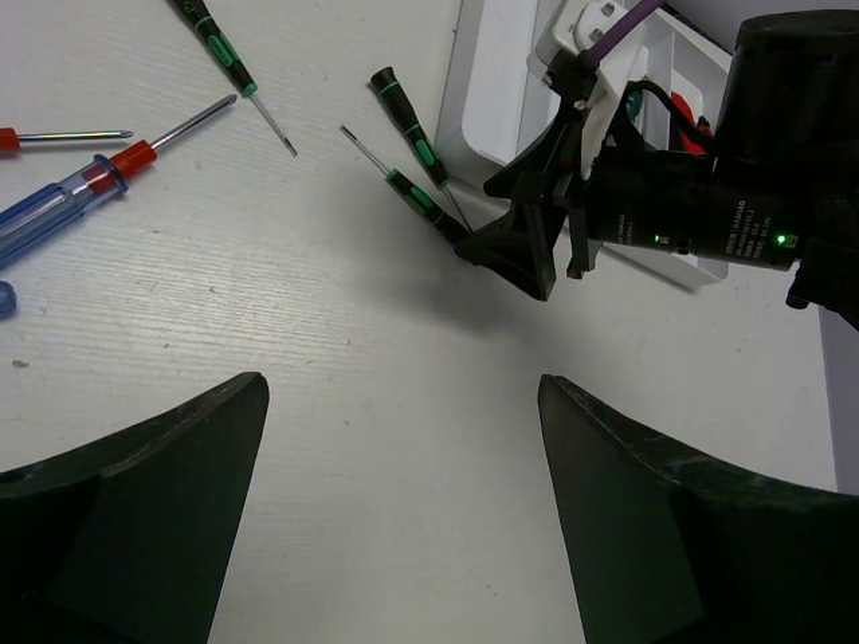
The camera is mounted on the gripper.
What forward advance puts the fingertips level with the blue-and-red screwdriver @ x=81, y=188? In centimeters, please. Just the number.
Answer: 15.6
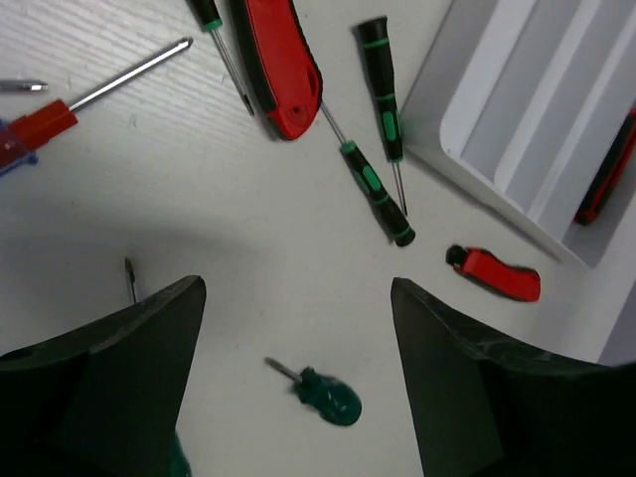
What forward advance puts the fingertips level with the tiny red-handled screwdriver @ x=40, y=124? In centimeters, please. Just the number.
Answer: 6.6
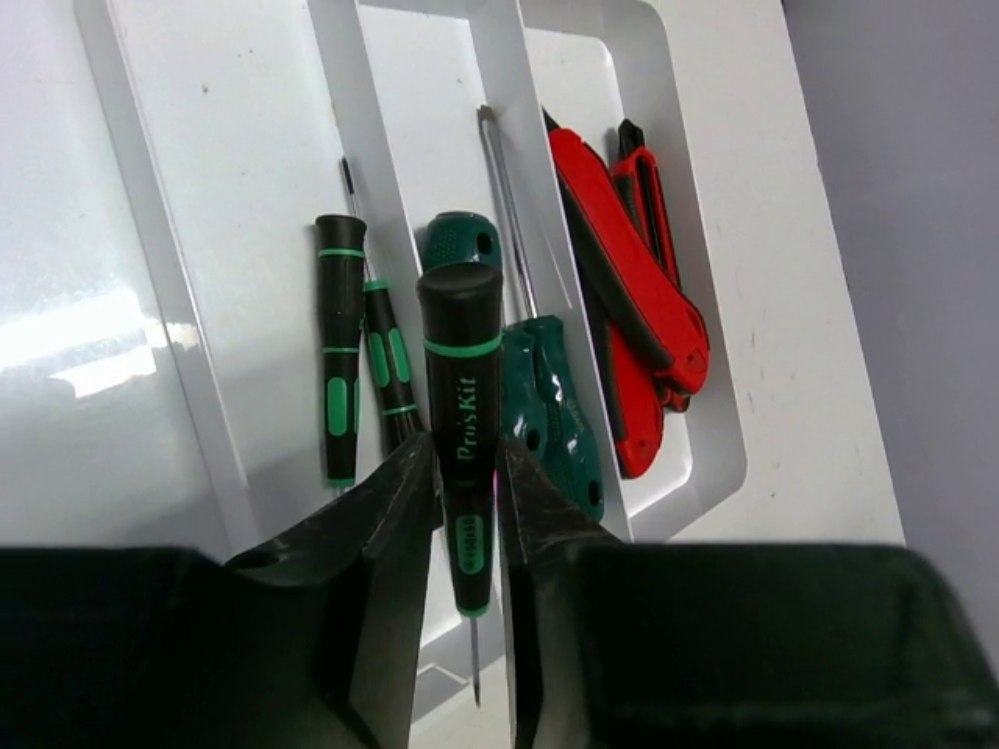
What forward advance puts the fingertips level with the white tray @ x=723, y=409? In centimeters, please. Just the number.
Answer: 12.4
